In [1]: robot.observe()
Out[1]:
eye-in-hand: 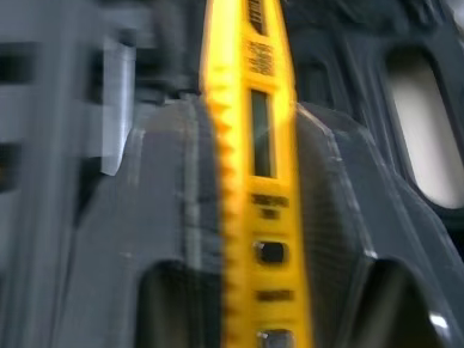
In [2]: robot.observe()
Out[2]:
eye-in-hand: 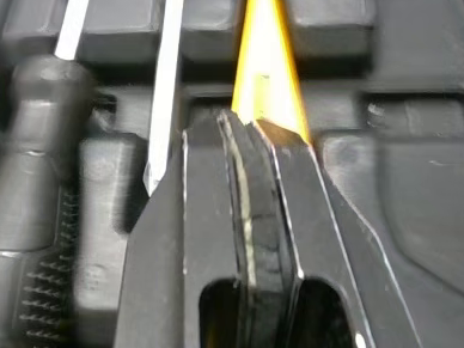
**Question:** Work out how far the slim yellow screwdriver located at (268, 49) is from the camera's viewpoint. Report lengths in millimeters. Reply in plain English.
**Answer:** Around 110 mm.

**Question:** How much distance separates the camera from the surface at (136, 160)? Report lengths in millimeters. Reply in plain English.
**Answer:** That's 100 mm.

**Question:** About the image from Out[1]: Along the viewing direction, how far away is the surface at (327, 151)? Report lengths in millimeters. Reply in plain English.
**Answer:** 71 mm or so.

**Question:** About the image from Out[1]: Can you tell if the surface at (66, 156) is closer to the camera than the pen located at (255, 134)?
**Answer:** Nope

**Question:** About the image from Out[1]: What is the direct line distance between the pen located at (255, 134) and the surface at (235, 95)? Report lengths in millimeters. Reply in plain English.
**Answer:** 8 mm or so.

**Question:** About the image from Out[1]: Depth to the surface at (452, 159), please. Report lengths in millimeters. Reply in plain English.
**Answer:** Close to 206 mm.

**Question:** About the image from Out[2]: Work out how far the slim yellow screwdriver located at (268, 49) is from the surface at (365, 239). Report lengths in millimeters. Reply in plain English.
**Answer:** Somewhere around 60 mm.

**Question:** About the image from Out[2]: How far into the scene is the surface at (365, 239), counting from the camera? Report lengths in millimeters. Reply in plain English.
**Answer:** It's roughly 65 mm from the lens.

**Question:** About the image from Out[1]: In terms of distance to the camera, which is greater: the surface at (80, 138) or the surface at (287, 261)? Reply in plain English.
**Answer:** The surface at (80, 138) is further away.

